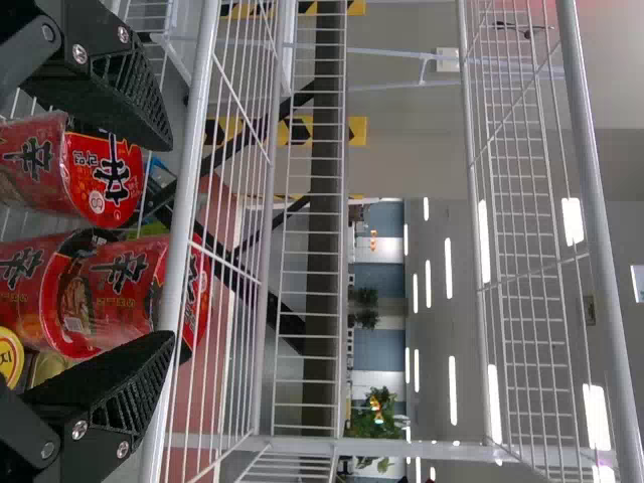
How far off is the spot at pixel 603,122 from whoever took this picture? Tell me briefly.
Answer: Maybe 157 centimeters.
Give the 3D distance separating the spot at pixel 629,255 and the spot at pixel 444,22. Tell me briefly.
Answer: 169 centimeters or so.
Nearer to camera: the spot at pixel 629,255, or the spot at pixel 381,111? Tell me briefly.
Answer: The spot at pixel 381,111, it seems.
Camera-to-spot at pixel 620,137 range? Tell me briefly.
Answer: 162 centimeters from the camera.
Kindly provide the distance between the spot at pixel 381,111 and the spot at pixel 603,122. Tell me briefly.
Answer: Around 88 centimeters.
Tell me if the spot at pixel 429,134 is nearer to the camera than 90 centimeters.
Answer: Nope
